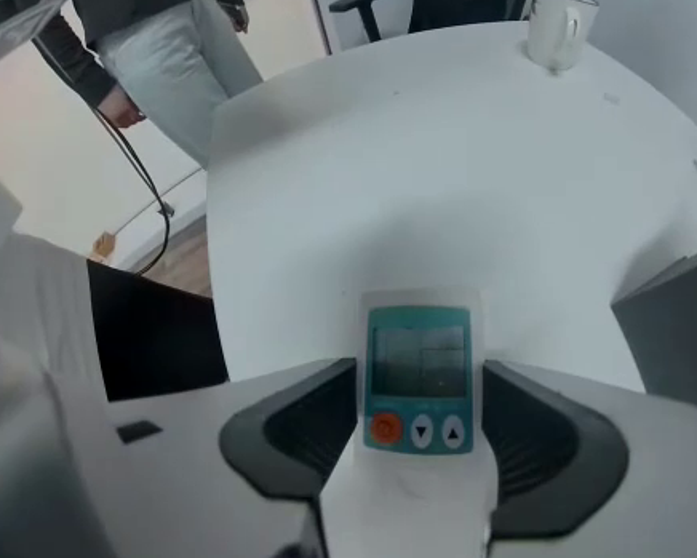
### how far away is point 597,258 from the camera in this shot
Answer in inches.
approximately 4.1in

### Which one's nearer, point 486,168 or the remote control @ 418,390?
the remote control @ 418,390

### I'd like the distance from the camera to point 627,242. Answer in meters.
approximately 0.097m

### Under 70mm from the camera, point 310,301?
no

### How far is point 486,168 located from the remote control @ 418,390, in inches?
approximately 6.1in

